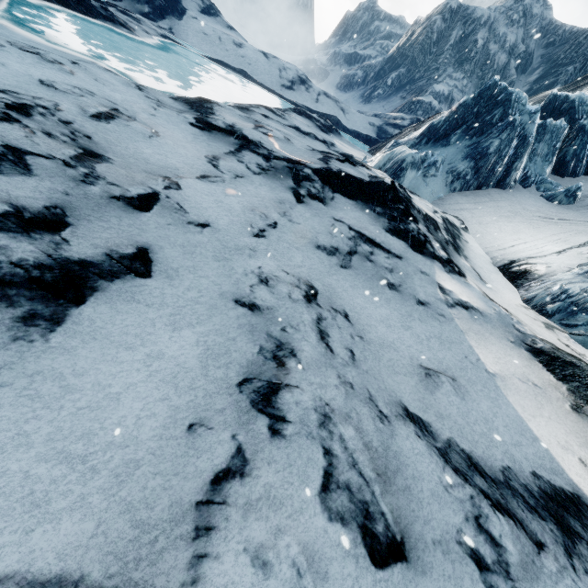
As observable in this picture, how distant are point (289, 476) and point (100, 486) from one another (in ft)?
4.88

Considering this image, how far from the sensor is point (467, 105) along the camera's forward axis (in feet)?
63.1

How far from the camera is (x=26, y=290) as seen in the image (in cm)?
292

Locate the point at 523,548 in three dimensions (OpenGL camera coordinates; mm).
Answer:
(2278, -2534, -2922)

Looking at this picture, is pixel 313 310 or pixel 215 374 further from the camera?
pixel 313 310

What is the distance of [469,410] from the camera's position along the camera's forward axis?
15.1ft

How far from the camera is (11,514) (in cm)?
190

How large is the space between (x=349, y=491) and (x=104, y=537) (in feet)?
6.39

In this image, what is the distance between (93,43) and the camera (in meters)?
14.3

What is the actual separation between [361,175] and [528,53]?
2720 inches

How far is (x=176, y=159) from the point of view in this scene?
6754mm

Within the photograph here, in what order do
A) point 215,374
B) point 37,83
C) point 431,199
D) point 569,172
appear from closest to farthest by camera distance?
point 215,374 → point 37,83 → point 431,199 → point 569,172

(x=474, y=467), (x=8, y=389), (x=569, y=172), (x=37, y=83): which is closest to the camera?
(x=8, y=389)

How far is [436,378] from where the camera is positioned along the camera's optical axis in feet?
16.1

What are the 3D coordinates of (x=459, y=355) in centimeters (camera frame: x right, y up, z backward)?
(330, -121, -584)

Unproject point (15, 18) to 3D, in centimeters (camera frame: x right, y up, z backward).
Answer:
(-1060, 1046, -1118)

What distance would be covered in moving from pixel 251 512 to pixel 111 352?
1.99 metres

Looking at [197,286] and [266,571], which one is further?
[197,286]

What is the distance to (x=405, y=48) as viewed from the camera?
2130 inches

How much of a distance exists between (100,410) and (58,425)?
0.29 meters

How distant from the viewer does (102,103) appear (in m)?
7.05

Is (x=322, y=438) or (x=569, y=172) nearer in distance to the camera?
(x=322, y=438)

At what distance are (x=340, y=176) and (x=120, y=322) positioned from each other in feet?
27.1
